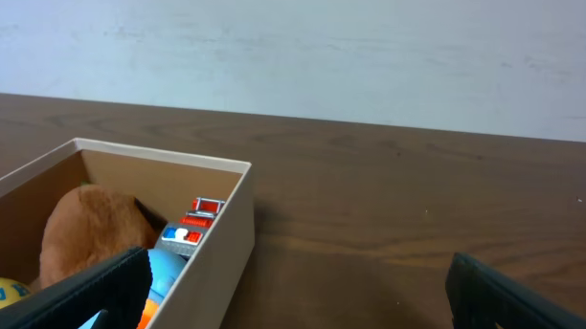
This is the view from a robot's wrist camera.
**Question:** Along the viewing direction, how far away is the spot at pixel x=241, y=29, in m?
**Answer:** 0.535 m

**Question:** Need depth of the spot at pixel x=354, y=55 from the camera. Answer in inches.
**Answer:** 20.9 in

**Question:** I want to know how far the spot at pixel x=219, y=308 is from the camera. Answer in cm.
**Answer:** 23.9 cm

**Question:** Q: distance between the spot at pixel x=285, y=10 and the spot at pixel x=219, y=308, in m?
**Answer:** 0.456 m

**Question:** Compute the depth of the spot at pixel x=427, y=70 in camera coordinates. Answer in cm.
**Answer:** 52.5 cm

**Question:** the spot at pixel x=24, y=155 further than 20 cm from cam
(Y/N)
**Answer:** Y

